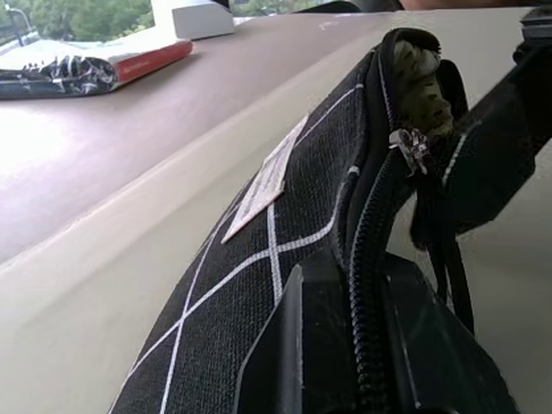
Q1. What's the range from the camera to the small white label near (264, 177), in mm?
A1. 142 mm from the camera.

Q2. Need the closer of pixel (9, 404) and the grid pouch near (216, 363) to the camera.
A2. The grid pouch near (216, 363) is closest.

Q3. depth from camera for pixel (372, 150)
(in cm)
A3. It's about 10.9 cm away.

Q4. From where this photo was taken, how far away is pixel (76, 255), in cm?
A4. Looks like 24.9 cm.

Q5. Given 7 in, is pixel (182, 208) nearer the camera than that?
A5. nope

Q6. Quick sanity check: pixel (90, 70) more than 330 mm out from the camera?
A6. yep

